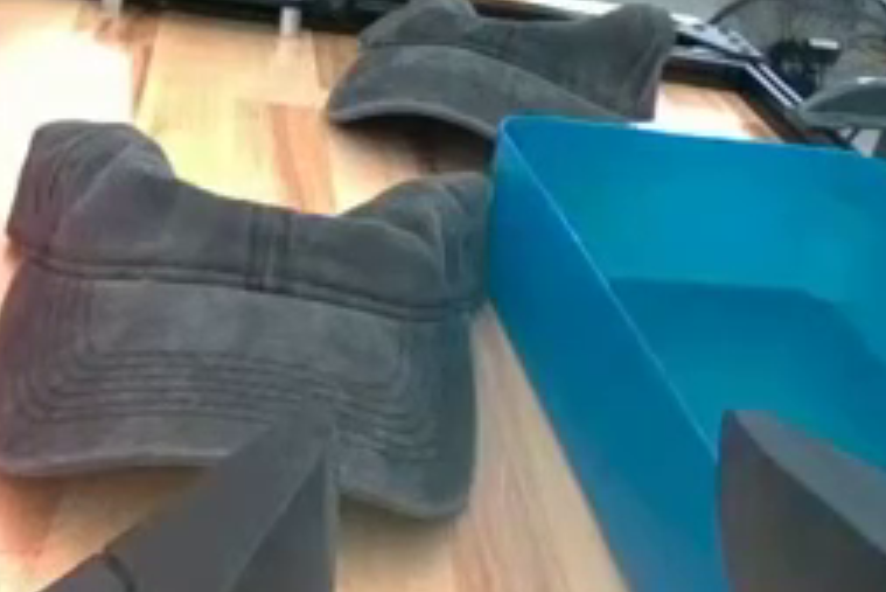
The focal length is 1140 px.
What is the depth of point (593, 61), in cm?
63.9
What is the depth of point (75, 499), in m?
0.316
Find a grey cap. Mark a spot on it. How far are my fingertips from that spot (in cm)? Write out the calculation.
Where the fingertips would meet: pixel (542, 455), depth ≈ 10.9 cm
Grey cap: pixel (211, 313), depth ≈ 32.1 cm
Forward = object depth - fingertip depth = 32.1 - 10.9 = 21.2 cm
Right of the fingertips ≈ -7.3 cm
Down from the fingertips ≈ -0.4 cm
Distance = √(forward² + right² + down²) = √(21.2² + (-7.3)² + (-0.4)²) = 22.4 cm
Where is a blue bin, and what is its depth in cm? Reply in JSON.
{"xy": [726, 274], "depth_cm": 51.6}
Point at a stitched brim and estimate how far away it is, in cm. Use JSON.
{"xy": [148, 373], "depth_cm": 30.1}
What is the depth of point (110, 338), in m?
0.314
